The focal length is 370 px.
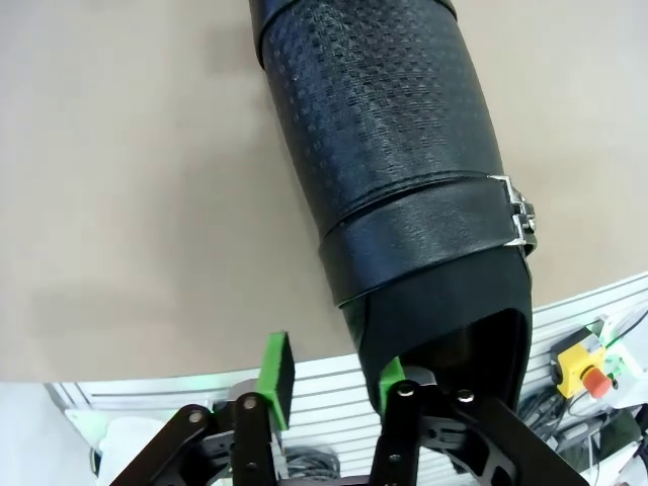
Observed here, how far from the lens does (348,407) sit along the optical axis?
0.461m

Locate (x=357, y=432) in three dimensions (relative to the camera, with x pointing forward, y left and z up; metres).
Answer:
(0.493, -0.047, -0.269)

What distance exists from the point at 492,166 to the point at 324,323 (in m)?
0.139

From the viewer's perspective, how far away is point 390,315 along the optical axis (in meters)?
0.106

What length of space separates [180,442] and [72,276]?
0.145 m

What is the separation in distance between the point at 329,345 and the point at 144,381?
0.307 m

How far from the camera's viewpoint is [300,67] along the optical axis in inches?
4.38

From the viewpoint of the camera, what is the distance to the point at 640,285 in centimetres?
45.3

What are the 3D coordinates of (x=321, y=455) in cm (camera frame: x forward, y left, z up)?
(50.0, 0.7, -31.3)

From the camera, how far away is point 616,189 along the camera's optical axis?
20.3 cm

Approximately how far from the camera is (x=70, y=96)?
5.42 inches

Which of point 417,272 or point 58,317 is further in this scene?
point 58,317

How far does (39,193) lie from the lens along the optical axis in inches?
6.11

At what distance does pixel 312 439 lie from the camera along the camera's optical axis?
0.486m

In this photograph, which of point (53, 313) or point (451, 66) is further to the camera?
point (53, 313)

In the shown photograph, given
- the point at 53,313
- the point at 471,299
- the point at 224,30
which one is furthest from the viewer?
the point at 53,313

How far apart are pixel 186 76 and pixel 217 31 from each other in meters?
0.024

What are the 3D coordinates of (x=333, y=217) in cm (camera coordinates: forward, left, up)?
(11.8, -0.2, 1.0)

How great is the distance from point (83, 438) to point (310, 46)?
23.98 inches

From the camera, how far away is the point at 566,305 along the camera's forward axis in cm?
43.8

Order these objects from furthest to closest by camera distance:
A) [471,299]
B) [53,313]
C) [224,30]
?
[53,313] > [224,30] > [471,299]

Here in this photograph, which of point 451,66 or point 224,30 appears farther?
point 224,30

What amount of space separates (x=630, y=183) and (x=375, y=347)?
243 mm
